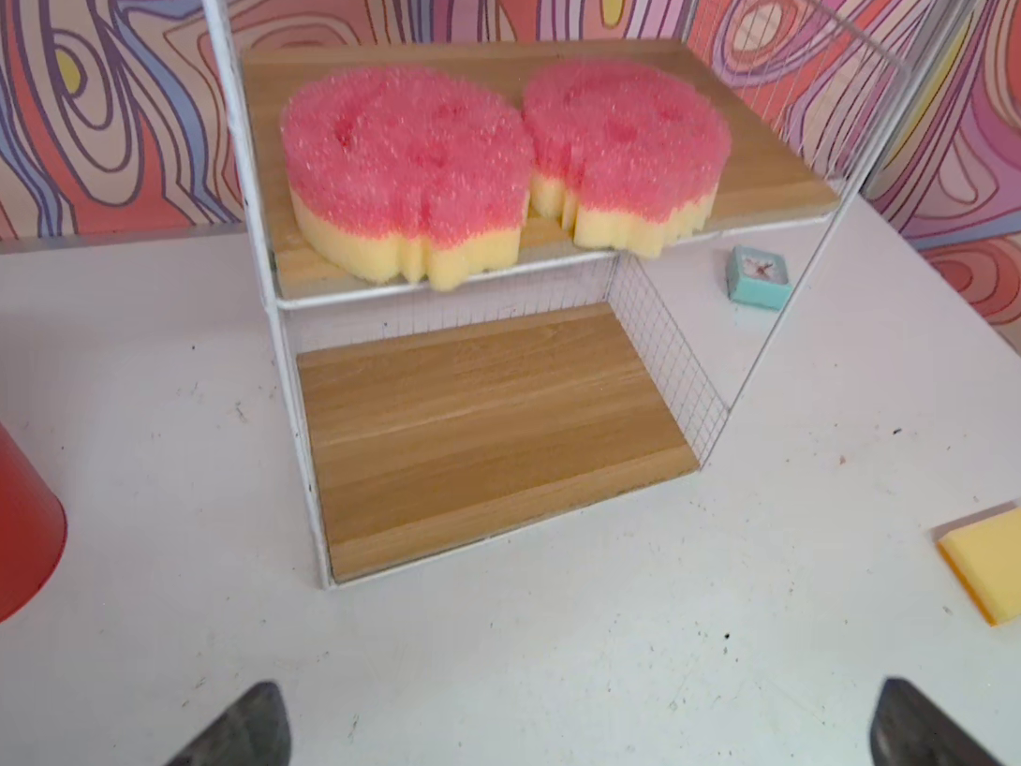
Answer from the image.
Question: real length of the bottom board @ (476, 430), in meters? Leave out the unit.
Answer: 0.285

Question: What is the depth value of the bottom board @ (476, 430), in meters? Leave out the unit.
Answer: 0.502

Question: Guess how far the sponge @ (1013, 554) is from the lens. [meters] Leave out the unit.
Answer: 0.515

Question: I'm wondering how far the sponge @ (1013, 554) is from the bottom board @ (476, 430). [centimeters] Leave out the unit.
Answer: 44.9

